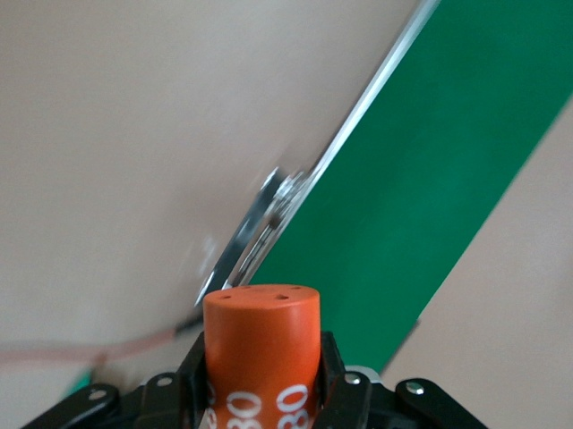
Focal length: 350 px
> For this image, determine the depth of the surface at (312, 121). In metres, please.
0.326 m
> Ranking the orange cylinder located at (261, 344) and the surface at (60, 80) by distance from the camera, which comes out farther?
the surface at (60, 80)
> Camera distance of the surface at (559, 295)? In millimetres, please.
421 mm
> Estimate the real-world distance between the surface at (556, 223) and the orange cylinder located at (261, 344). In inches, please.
17.1 in
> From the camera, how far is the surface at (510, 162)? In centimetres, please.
29.0 cm
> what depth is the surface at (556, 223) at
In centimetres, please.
40.1 cm
